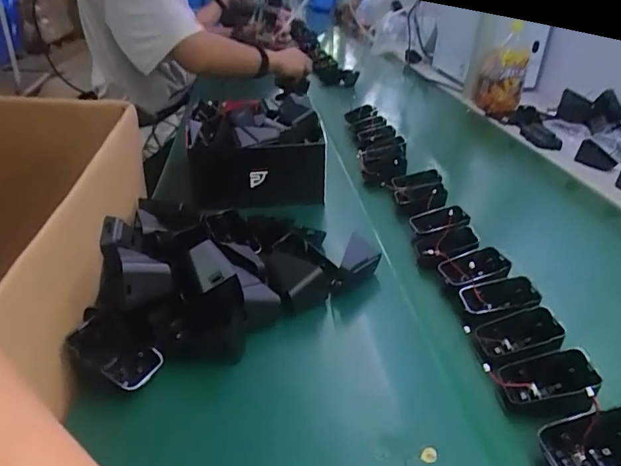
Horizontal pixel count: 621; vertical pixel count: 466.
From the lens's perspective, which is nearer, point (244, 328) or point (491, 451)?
point (491, 451)

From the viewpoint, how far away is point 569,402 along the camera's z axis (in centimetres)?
37.7

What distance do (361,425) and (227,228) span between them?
301 millimetres

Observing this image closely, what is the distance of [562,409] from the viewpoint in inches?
14.79

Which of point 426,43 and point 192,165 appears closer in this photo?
point 192,165

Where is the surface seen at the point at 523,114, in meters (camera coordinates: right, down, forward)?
(0.491, -0.273, 1.175)

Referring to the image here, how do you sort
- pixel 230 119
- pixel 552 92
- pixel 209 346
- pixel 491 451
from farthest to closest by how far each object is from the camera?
pixel 552 92, pixel 230 119, pixel 209 346, pixel 491 451

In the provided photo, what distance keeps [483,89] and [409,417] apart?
111.5 centimetres

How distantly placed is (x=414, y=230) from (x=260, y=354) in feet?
0.94

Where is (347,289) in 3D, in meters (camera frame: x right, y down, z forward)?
(0.040, 0.059, 0.540)

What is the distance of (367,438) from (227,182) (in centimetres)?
47.7

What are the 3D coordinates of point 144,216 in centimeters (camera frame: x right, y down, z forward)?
(-19.5, -2.0, 59.7)

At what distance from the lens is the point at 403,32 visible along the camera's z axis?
2111mm

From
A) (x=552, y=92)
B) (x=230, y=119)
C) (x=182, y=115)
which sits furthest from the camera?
(x=552, y=92)

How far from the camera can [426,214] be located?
65.9 centimetres

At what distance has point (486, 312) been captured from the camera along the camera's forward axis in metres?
0.48

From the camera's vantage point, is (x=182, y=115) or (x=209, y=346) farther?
(x=182, y=115)

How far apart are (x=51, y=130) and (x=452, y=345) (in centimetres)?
51.9

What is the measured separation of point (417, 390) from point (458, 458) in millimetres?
68

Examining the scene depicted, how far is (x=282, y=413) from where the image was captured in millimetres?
397

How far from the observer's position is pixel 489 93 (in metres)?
1.29

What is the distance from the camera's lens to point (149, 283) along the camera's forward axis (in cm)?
41.6

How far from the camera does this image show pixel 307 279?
1.605 ft
